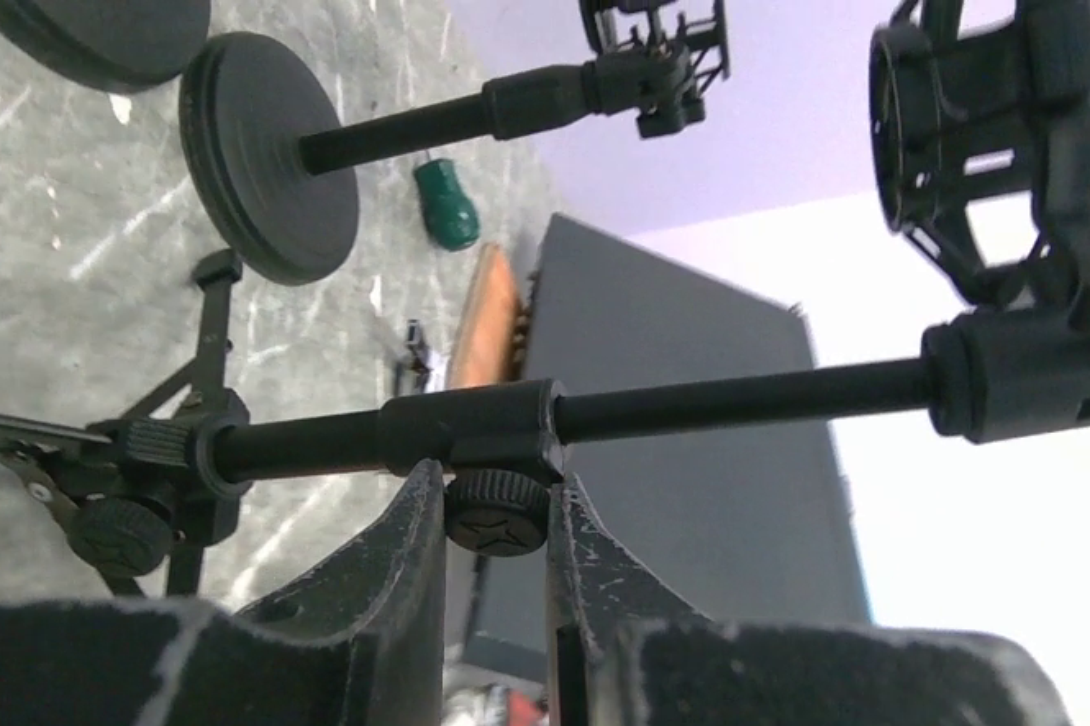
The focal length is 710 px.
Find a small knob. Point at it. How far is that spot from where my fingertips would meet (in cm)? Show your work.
Where the fingertips would meet: pixel (505, 481), depth ~ 14.9 cm
Small knob: pixel (118, 531), depth ~ 17.1 cm
Ahead = object depth - fingertip depth = 17.1 - 14.9 = 2.2 cm
Right of the fingertips ~ -9.5 cm
Down from the fingertips ~ 1.5 cm
Distance = sqrt(ahead**2 + right**2 + down**2) = sqrt(2.2**2 + (-9.5)**2 + 1.5**2) = 9.9 cm
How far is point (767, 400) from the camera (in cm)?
15.2
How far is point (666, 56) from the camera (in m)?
0.269
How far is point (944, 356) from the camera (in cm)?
14.8
